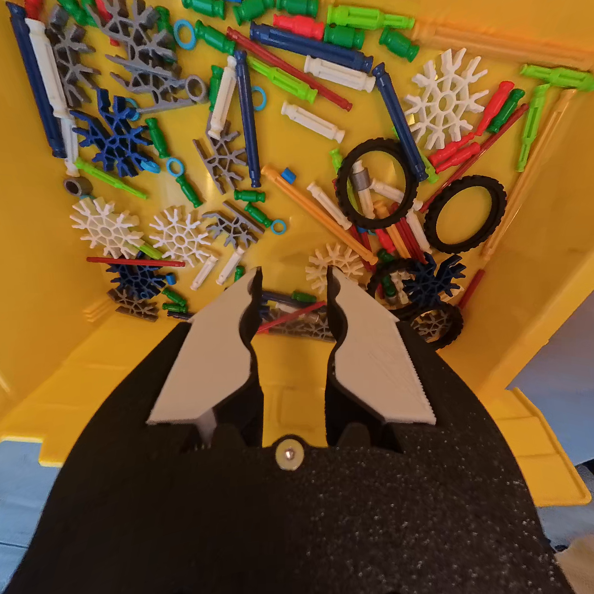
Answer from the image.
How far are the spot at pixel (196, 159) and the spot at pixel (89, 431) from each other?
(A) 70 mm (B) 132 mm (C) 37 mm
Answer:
(B) 132 mm
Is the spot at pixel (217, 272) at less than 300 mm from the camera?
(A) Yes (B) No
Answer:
(A) Yes
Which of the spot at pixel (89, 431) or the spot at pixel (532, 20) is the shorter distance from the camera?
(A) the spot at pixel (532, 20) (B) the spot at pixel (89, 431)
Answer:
(B) the spot at pixel (89, 431)
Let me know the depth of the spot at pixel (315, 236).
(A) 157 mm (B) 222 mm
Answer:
(A) 157 mm
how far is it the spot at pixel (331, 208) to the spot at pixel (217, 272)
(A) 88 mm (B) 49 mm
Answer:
(A) 88 mm
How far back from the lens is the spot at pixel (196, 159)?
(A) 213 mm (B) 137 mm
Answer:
(B) 137 mm
